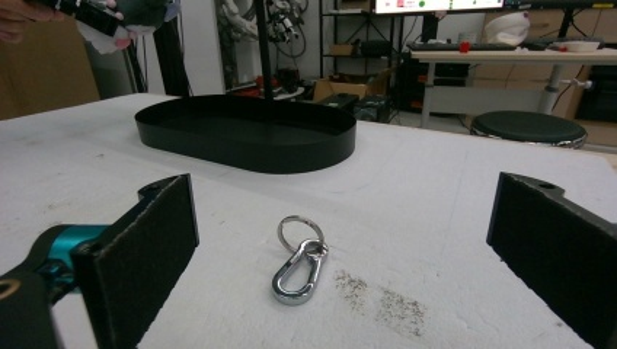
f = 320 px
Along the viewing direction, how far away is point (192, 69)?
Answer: 195.8 cm
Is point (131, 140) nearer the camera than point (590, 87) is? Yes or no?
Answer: yes
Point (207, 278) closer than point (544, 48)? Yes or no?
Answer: yes
